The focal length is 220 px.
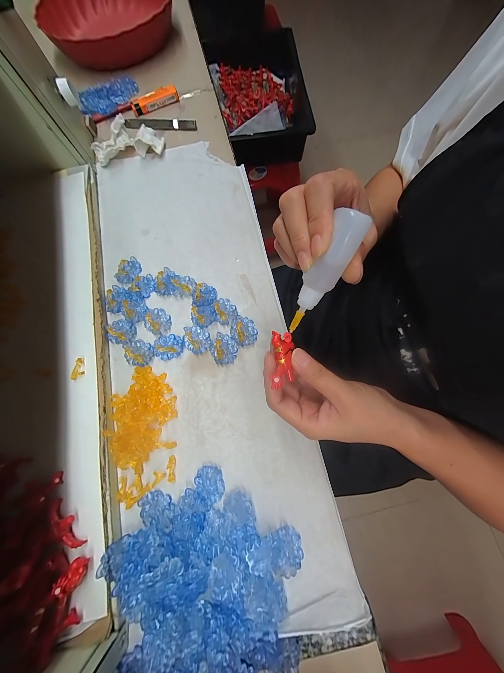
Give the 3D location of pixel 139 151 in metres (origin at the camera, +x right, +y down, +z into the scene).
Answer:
(-0.178, -0.293, 0.344)

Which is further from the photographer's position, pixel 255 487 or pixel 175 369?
pixel 175 369

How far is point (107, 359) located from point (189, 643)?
268 millimetres

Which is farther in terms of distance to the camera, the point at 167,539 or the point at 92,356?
the point at 92,356

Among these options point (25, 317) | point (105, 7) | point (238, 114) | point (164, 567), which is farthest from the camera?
point (238, 114)

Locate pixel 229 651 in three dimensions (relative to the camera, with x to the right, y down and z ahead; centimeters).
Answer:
(-1.8, 25.3, 17.5)

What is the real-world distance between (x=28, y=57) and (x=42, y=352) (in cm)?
35.0

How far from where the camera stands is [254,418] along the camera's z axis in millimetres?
240

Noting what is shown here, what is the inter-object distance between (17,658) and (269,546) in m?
0.203

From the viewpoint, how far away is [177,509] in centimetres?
21.6

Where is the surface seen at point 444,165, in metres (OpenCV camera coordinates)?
(0.158, -0.140, 0.178)

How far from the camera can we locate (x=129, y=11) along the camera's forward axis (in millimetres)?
443

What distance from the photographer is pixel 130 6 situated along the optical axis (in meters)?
0.438

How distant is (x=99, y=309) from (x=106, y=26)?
0.660m

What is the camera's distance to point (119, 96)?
0.366 meters

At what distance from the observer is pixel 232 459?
23.2 centimetres

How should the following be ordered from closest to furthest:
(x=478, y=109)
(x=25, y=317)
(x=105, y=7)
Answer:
(x=478, y=109) → (x=25, y=317) → (x=105, y=7)

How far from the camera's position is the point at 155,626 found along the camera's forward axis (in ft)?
0.593

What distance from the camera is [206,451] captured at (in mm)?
234

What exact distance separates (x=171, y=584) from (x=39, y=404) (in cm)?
22.0

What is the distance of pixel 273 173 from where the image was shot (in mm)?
697

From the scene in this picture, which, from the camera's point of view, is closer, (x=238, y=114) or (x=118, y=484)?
(x=118, y=484)

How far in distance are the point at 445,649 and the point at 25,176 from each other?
4.986 ft
